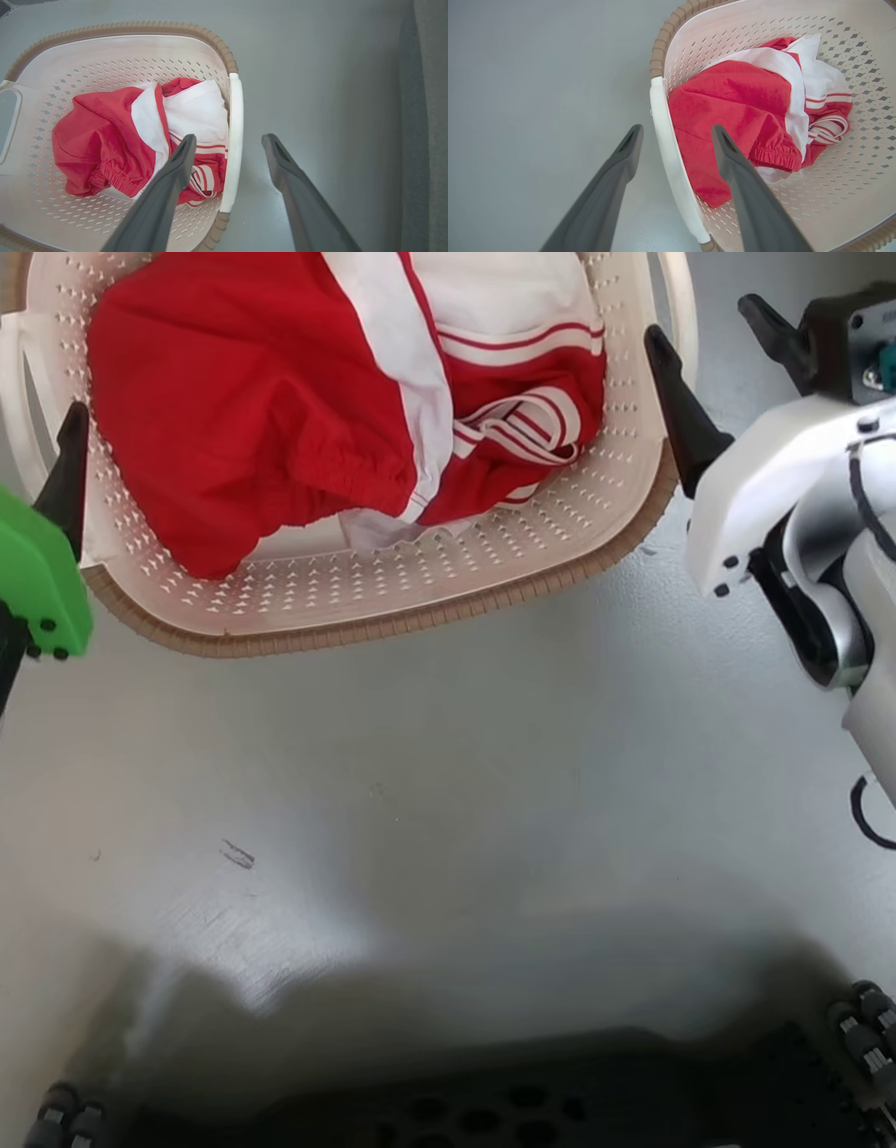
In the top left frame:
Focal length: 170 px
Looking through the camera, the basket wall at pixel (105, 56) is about 236 millimetres away.
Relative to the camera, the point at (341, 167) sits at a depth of 249 millimetres.
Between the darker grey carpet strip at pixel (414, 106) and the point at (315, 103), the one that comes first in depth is the darker grey carpet strip at pixel (414, 106).
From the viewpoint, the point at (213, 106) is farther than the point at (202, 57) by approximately 38 millimetres.
